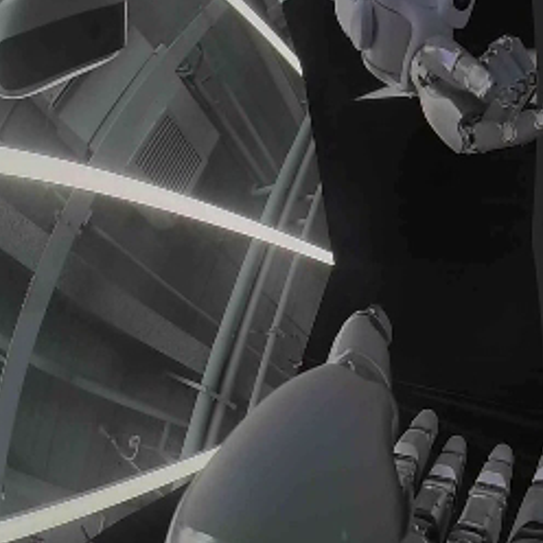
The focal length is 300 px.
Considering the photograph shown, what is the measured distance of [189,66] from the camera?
2.299m

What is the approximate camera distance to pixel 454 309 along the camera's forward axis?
1.206 meters

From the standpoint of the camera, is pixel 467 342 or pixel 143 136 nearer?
pixel 467 342

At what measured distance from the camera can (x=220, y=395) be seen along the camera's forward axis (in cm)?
234.1

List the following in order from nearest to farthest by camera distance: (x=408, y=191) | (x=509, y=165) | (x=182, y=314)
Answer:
(x=509, y=165)
(x=408, y=191)
(x=182, y=314)

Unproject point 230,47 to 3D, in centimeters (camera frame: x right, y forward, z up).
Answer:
(-42.3, 254.4, 163.3)

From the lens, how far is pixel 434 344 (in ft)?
3.918

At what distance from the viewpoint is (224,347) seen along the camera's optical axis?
7.861 feet

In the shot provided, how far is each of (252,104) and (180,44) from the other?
2.990 ft

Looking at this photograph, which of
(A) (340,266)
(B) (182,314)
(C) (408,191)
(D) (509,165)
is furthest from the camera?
(B) (182,314)

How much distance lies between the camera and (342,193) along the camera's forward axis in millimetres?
1589

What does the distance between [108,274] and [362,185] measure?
6.074 ft

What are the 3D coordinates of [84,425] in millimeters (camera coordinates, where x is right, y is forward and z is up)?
(-1541, 2053, -883)

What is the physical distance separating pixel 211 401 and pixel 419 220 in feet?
6.194

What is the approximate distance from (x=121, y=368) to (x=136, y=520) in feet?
4.789

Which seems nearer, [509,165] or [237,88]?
[509,165]

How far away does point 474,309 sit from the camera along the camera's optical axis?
1.128 m

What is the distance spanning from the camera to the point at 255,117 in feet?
9.507

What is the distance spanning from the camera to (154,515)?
103.0cm

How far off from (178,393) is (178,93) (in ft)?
6.652

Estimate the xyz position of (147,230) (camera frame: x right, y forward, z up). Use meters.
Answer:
(-1.001, 2.382, 0.284)

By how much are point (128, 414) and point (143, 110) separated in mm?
1890

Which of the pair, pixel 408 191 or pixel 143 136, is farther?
pixel 143 136
